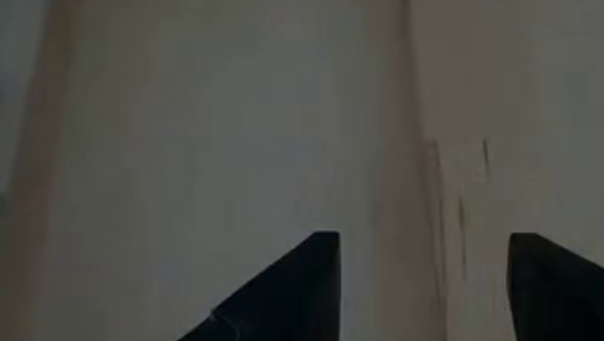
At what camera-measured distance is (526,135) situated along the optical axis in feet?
0.716

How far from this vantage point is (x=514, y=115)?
0.727ft

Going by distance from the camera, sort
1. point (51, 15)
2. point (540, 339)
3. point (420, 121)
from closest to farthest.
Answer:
1. point (540, 339)
2. point (420, 121)
3. point (51, 15)

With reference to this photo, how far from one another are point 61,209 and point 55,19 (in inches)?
3.08

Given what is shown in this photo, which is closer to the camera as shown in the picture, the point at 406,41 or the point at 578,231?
the point at 578,231

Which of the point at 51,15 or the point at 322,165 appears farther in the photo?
the point at 51,15

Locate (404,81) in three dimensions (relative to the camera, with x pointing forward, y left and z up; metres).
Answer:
(0.230, -0.037, 0.032)

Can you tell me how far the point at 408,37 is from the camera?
238 millimetres

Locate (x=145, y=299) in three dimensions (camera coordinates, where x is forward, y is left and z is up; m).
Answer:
(0.204, 0.047, -0.039)

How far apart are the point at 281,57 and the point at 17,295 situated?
11.6 cm

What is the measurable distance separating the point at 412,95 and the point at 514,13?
2.15 inches

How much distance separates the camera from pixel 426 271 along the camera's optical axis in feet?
0.660

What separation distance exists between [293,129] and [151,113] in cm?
5.0

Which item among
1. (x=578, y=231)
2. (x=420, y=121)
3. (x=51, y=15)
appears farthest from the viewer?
(x=51, y=15)

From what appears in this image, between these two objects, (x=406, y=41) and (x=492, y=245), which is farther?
(x=406, y=41)

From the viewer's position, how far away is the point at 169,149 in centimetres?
22.5

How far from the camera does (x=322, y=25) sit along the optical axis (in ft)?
0.796

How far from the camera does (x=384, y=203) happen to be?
0.211 metres

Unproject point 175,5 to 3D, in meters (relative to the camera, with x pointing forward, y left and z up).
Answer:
(0.251, 0.047, 0.063)

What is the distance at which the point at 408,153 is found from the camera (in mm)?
218

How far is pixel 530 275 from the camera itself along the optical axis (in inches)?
3.52

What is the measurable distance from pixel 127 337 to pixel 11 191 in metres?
0.065

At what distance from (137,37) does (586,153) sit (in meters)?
0.167
